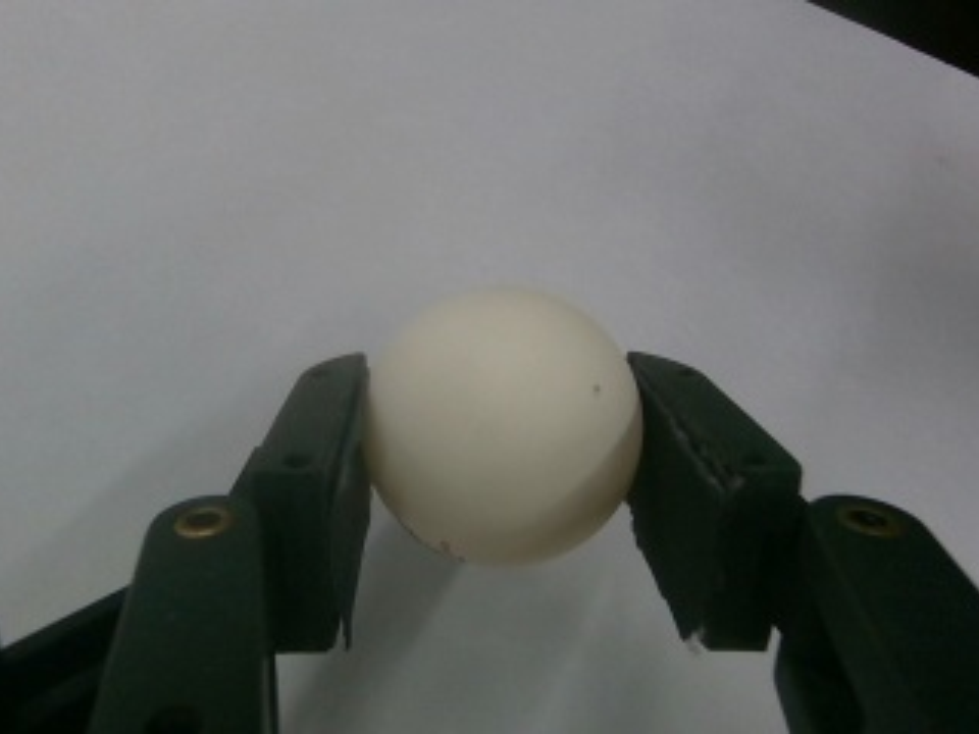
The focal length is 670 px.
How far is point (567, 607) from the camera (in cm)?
12.8
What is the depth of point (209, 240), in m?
0.164
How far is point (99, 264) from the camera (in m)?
0.154
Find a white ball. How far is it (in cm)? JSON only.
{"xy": [506, 414], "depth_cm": 7.1}
